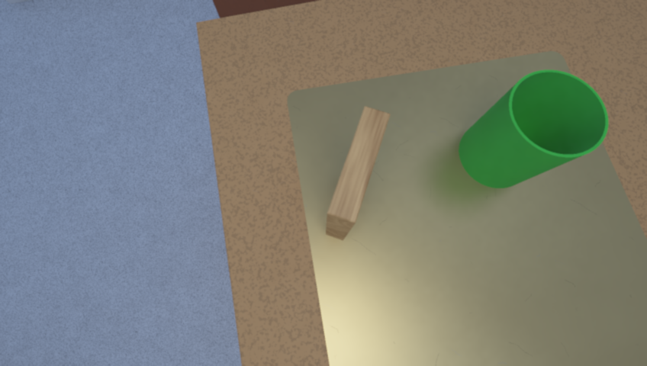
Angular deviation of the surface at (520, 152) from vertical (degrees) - 0 degrees
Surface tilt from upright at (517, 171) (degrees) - 0 degrees
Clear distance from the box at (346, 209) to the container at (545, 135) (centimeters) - 11.6 cm
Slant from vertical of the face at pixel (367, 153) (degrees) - 90 degrees
